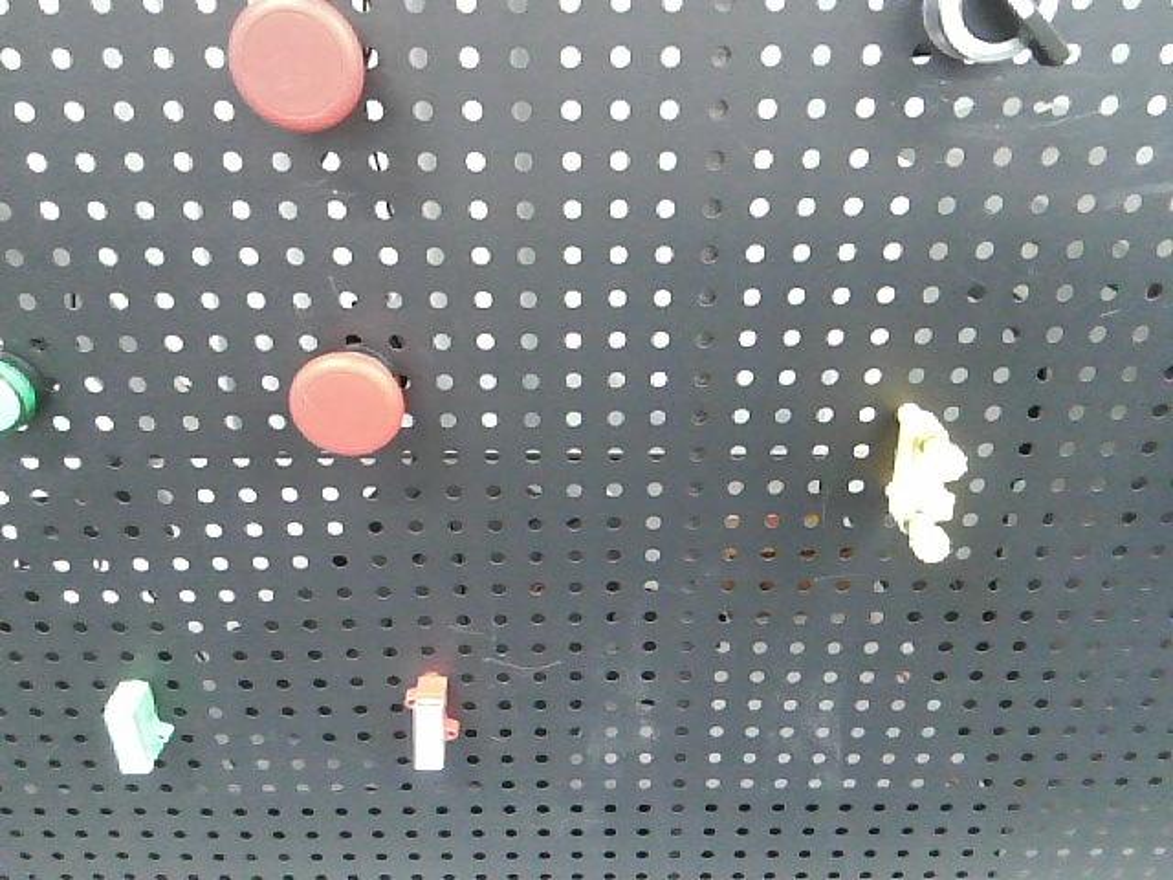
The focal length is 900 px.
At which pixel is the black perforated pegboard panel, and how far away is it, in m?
(440, 439), 0.342 m
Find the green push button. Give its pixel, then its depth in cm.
(19, 393), 31.7 cm
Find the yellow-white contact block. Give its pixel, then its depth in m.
(928, 461), 0.309 m
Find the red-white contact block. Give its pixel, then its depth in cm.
(433, 726), 38.3 cm
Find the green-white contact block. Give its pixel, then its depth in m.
(134, 726), 0.381 m
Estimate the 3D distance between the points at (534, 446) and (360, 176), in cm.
11.5
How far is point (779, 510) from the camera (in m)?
0.358
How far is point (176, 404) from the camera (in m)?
0.335
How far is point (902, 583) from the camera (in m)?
0.378
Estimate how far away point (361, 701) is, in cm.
39.9
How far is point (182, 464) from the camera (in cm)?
34.6
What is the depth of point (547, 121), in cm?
29.3
